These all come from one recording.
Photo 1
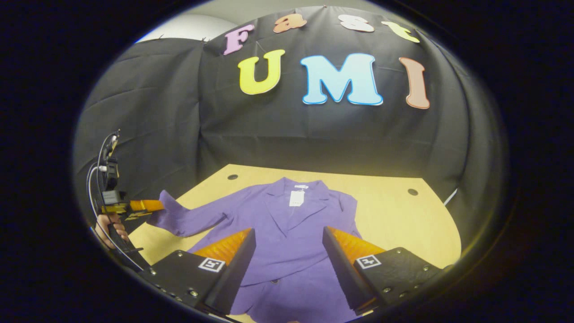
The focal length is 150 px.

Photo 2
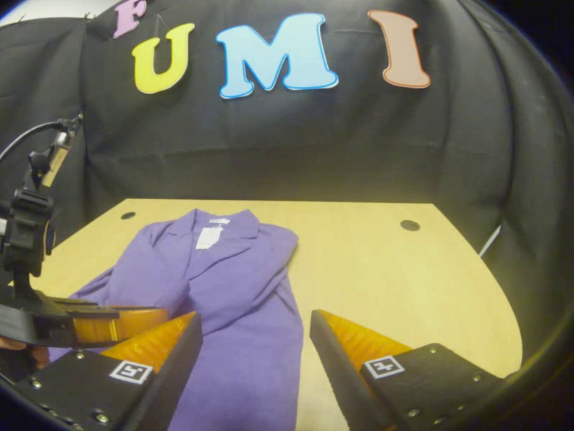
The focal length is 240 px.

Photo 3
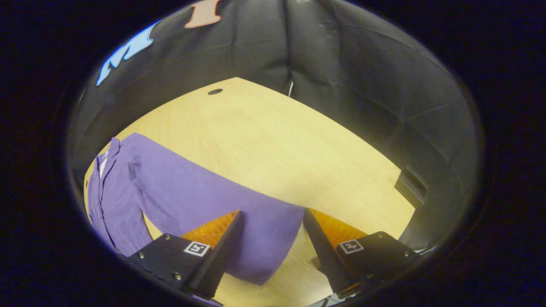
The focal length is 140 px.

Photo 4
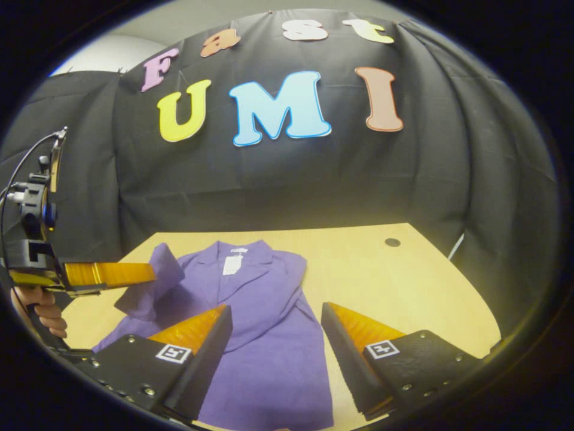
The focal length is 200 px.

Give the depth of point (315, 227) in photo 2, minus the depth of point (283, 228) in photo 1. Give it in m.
0.206 m
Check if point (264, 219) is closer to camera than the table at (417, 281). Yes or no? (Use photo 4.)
no
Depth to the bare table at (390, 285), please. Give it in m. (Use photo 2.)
0.367 m
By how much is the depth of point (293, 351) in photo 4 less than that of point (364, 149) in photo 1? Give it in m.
0.330 m
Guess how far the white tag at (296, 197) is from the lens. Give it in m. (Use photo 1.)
0.495 m
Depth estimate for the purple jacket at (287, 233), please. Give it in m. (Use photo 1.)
0.337 m
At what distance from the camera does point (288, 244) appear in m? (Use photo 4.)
0.607 m
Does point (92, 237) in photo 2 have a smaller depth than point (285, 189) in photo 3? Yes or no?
no
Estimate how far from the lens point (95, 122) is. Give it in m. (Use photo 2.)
0.705 m
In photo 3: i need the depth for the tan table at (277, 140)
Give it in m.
0.221 m
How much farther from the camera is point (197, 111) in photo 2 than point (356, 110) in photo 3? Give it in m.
0.210 m
